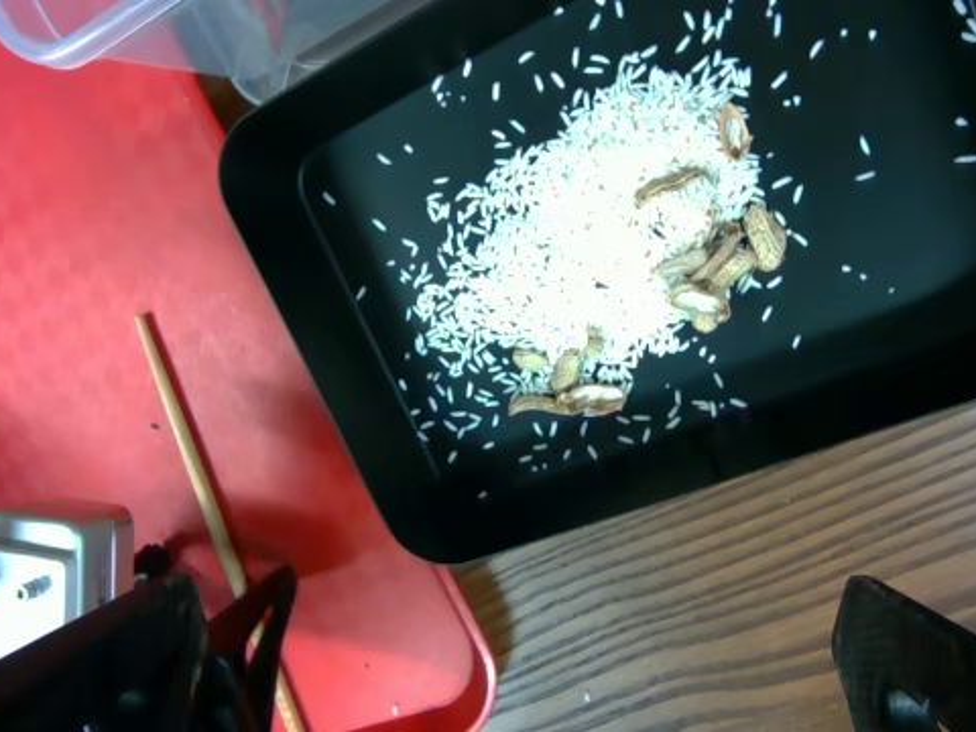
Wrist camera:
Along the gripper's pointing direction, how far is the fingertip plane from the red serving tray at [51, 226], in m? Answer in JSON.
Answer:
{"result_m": 0.233}
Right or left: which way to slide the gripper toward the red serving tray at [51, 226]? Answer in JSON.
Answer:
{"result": "left"}
